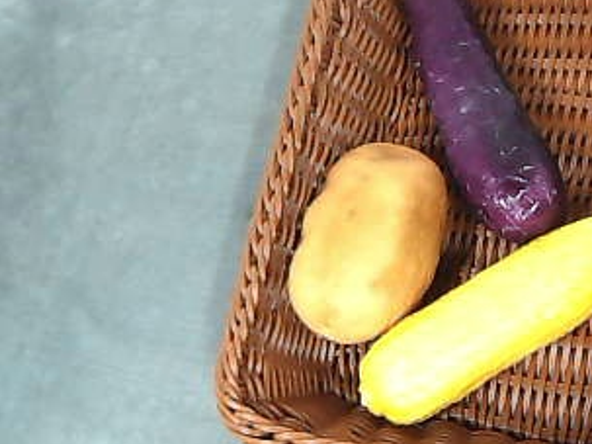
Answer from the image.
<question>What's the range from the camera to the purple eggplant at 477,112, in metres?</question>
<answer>0.381 metres</answer>
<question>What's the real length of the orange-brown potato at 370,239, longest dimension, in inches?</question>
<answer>3.5 inches</answer>
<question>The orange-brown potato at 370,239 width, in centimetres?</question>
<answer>6.0 centimetres</answer>
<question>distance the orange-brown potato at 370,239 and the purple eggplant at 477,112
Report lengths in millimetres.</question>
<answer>77 millimetres</answer>
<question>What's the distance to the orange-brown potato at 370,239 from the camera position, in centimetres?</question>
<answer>36.3 centimetres</answer>
